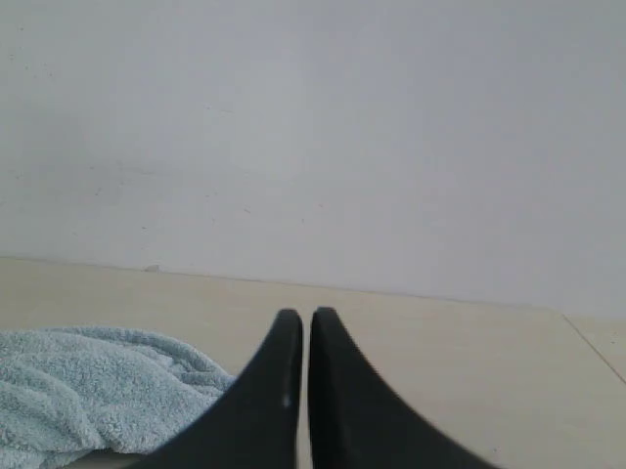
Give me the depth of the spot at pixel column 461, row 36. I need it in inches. 23.4 in
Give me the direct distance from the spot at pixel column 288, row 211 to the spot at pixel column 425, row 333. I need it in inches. 9.8 in
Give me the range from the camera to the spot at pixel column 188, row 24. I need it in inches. 23.8 in
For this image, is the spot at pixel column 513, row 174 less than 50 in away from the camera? Yes
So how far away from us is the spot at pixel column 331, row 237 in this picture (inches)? 27.5 in
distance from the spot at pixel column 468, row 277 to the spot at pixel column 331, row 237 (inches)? 8.2 in
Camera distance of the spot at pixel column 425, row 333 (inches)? 24.3 in
